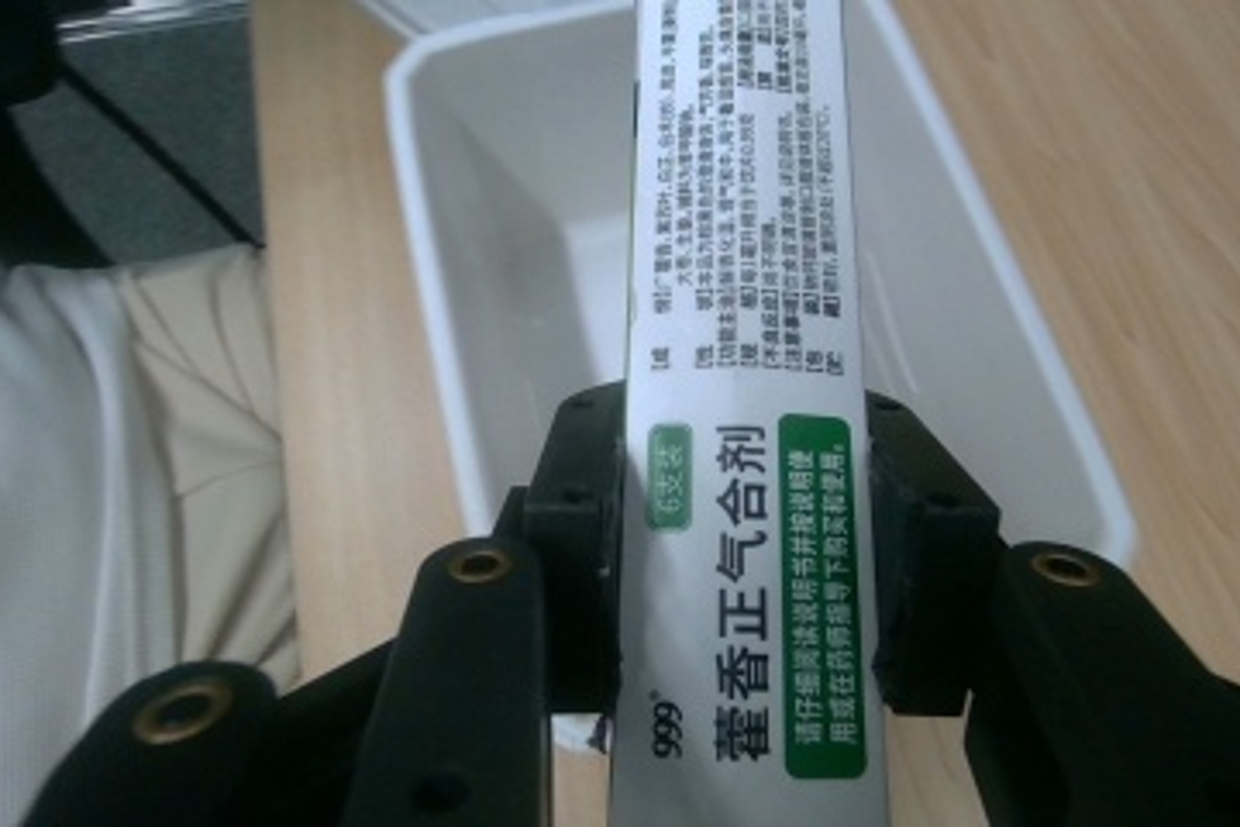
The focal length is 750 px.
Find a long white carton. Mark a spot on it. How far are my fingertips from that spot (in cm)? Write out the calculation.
Where the fingertips would meet: pixel (712, 456), depth ≈ 11.2 cm
Long white carton: pixel (749, 728), depth ≈ 7.8 cm
Ahead = object depth - fingertip depth = 7.8 - 11.2 = -3.4 cm
Right of the fingertips ≈ 0.1 cm
Down from the fingertips ≈ 2.7 cm
Distance = √(ahead² + right² + down²) = √((-3.4)² + 0.1² + 2.7²) = 4.3 cm
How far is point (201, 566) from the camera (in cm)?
35.6
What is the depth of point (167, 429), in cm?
38.4
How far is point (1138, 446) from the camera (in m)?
0.349
